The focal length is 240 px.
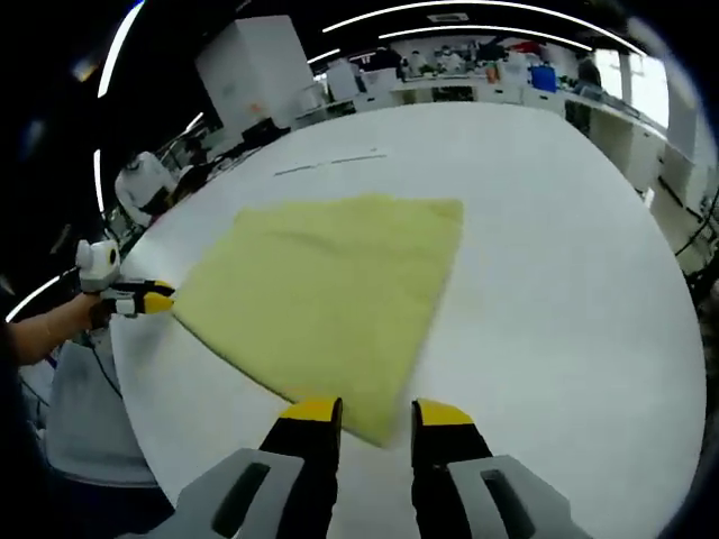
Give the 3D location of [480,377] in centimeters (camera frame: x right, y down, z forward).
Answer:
(6.4, 5.2, 12.3)

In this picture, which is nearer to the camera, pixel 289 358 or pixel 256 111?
pixel 289 358

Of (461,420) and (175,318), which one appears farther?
(175,318)

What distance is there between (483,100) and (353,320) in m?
2.294

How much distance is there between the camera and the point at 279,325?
19.0 centimetres

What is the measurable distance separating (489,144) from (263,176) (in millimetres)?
532

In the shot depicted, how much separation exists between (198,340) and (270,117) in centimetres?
292.4

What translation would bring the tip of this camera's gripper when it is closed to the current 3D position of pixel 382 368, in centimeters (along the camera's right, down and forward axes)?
(-0.5, -0.5, 1.7)

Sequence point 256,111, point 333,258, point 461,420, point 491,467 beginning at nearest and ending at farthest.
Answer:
point 491,467 → point 461,420 → point 333,258 → point 256,111

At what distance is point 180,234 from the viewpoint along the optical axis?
506 millimetres

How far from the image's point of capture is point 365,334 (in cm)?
16.4

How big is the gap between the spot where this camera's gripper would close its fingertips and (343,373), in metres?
0.037

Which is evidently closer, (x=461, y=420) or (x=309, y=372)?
(x=461, y=420)

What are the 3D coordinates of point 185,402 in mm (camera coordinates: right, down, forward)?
(-181, 110, 160)

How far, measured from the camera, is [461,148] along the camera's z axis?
33.1 cm

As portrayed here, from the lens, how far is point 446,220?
0.217 m

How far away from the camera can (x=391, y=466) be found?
0.343 ft

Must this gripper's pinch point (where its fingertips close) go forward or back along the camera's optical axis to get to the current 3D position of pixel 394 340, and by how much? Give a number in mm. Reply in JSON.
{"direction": "forward", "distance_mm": 27}

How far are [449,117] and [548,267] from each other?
0.563 meters

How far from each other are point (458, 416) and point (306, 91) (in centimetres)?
291.9

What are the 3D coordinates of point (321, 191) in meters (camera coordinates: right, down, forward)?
(-0.077, -0.150, 0.339)

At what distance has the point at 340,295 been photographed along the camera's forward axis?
0.190 meters

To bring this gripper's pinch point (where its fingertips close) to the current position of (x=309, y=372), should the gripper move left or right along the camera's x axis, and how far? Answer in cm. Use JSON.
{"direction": "left", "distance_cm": 5.5}

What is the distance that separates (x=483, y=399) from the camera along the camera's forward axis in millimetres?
115

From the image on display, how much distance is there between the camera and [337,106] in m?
2.141

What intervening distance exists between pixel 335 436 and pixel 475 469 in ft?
0.179

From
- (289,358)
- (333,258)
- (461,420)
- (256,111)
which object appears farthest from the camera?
(256,111)
